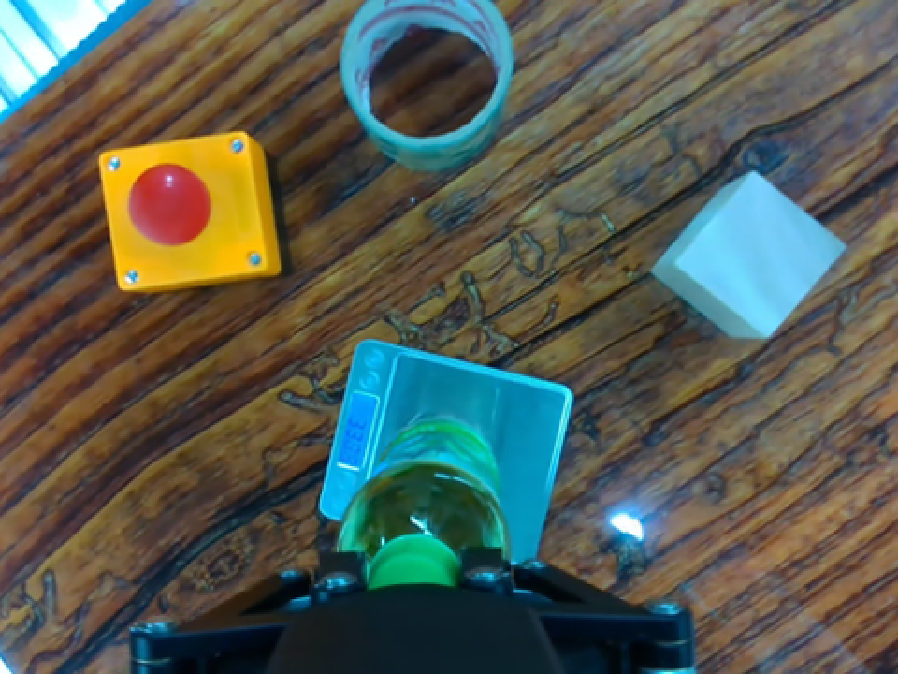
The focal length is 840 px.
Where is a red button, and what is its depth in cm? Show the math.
Pixel: (188, 210)
Edge pixels: (169, 163), (169, 244)
Apparent size = 244 - 163 = 81 px
Physical size: about 3.9 cm
Depth = focal length * physical size / apparent size = 840 * 3.9 / 81 = 40.4 cm
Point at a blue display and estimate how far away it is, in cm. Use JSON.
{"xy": [356, 435], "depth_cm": 48.0}
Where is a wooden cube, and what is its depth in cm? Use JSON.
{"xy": [745, 255], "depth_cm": 41.4}
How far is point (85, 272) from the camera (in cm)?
49.7
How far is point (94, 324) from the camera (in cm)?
49.7
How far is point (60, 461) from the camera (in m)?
0.50
